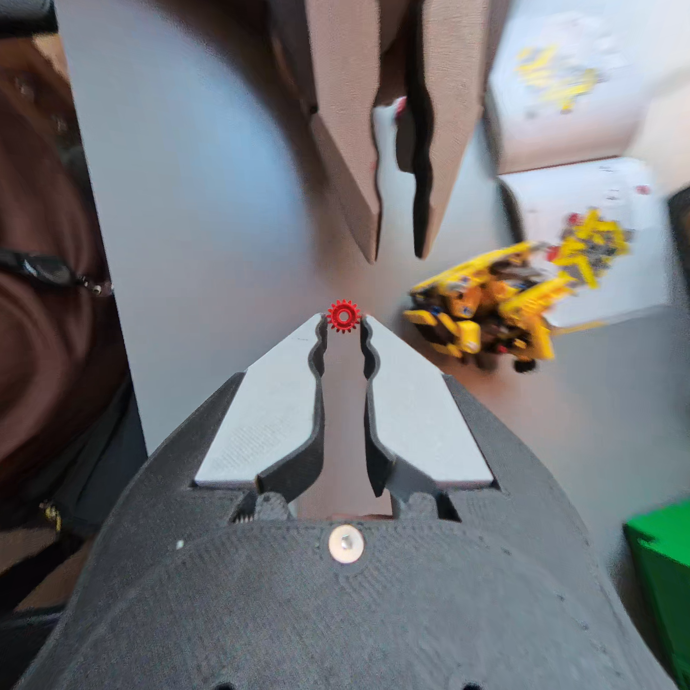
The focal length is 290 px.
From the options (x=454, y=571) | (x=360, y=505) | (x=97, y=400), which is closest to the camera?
(x=454, y=571)

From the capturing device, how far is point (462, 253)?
20.1 cm

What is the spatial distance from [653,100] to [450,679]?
0.38 meters

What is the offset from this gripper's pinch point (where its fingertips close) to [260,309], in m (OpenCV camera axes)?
(-0.054, -0.009, 0.035)

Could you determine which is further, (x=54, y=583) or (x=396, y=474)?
(x=54, y=583)

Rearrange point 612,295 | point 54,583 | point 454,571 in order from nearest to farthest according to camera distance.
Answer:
point 454,571, point 612,295, point 54,583

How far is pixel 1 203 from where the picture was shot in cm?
20.9

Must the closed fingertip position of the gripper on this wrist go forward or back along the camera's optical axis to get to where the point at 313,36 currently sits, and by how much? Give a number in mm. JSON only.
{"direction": "back", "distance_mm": 50}

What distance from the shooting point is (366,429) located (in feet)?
0.26

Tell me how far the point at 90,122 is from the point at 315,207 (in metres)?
0.16

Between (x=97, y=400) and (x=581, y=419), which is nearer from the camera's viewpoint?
(x=581, y=419)

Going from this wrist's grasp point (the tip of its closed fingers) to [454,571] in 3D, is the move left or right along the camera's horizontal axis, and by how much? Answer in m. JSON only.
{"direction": "right", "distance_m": 0.018}

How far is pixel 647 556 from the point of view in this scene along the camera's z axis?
0.16m

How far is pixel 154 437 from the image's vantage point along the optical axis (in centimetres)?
17.5

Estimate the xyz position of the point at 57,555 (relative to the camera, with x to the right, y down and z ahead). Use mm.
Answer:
(-373, 273, 376)

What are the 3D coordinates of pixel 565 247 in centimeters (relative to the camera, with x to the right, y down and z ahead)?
(14.9, -6.6, 19.6)

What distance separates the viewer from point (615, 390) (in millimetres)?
200

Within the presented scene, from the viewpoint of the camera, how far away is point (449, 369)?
0.19 meters

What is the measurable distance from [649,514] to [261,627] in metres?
0.27

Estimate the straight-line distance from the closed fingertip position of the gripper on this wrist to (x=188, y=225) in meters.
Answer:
0.13

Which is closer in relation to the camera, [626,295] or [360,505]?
[360,505]

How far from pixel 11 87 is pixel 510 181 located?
1.25m

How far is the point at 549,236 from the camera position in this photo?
19.4 centimetres

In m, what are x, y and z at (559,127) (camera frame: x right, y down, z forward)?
(0.146, -0.148, 0.197)

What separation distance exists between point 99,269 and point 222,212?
0.541ft

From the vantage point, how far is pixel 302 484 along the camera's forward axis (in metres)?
0.07

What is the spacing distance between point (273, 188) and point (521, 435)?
0.23 metres
